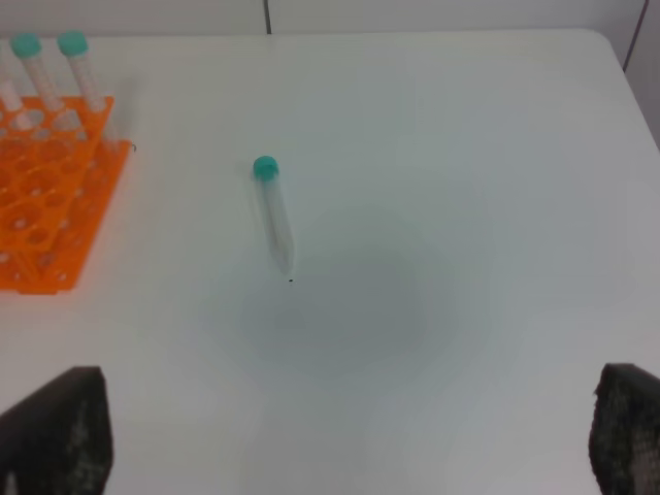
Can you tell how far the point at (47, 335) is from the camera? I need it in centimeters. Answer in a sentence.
Seen from the camera, the point at (47, 335) lies at a depth of 44.3 cm.
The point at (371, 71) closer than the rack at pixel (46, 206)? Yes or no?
no
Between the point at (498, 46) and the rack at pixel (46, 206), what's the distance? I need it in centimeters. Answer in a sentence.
The vector from the point at (498, 46) to the rack at pixel (46, 206) has a length of 48.2 cm.
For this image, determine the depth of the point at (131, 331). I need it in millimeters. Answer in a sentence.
The distance between the lens and the point at (131, 331) is 444 mm.
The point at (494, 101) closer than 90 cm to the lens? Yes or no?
yes
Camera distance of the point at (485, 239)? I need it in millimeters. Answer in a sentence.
Seen from the camera, the point at (485, 239) lies at a depth of 495 mm.
